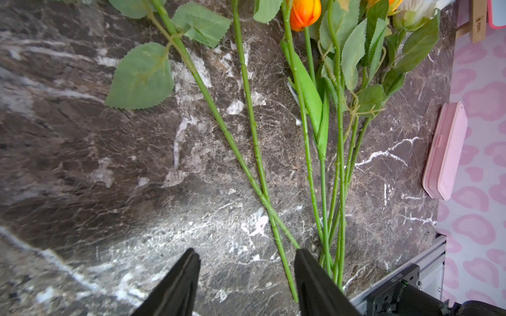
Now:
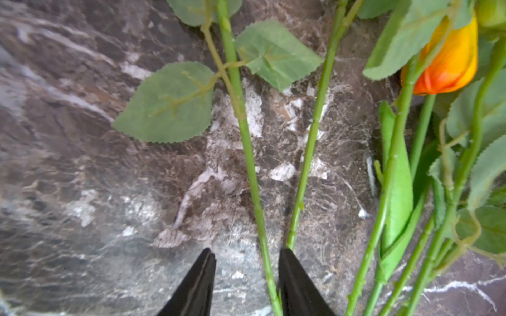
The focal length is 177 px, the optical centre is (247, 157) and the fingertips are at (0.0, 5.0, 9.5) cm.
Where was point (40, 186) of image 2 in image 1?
[65, 165]
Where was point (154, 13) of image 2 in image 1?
[107, 17]
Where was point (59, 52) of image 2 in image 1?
[47, 61]
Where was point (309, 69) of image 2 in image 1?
[225, 28]
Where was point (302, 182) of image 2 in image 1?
[250, 110]
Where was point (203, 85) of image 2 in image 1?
[160, 57]
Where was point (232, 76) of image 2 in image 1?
[178, 43]
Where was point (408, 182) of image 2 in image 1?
[312, 86]
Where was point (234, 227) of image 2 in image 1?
[216, 156]
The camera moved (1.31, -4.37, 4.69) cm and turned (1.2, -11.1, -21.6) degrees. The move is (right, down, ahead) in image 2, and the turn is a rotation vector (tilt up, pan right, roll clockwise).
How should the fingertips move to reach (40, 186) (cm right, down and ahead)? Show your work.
Same point in image 1: (65, 165)
Lens distortion: small
Corrected for the turn = (65, 165) rotated by (-1.2, 11.1, 21.6) degrees = (131, 116)
Parallax in x = 131 - 40 = 91 px
Pixels from centre = 131 - 247 = -116 px
Depth = (focal length × move right - pixels from centre × move ahead) / parallax = (177 × 1.31 - (-116) × 4.69) / 91 = (231.87 - (-544.04)) / 91 = 775.91 / 91 = 8.5 cm
Right of the camera = (x - centre x) × depth / focal length = (40 - 247) × 8.5 / 177 = -9.9 cm
Down from the camera = (y - centre y) × depth / focal length = (186 - 157) × 8.5 / 177 = 1.4 cm
From the fingertips = (right, down, depth) - fingertips = (-9.9, 1.4, 8.5) - (0.0, 5.0, 9.5) = (-9.9, -3.6, -1.0) cm
Would closing now pinch that exact spot? no
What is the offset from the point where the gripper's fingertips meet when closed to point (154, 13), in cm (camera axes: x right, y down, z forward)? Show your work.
Same point in image 1: (107, 17)
Lens distortion: small
Corrected for the turn = (107, 17) rotated by (-1.2, 11.1, 21.6) degrees = (208, 4)
Parallax in x = 208 - 154 = 54 px
Pixels from centre = 208 - 247 = -39 px
Depth = (focal length × move right - pixels from centre × move ahead) / parallax = (177 × 1.31 - (-39) × 4.69) / 54 = (231.87 - (-182.91)) / 54 = 414.78 / 54 = 7.7 cm
Right of the camera ≈ -4.0 cm
Down from the camera ≈ -5.9 cm
From the fingertips = (right, down, depth) - fingertips = (-4.0, -5.9, 7.7) - (0.0, 5.0, 9.5) = (-4.0, -10.9, -1.8) cm
Would closing now pinch that exact spot? no
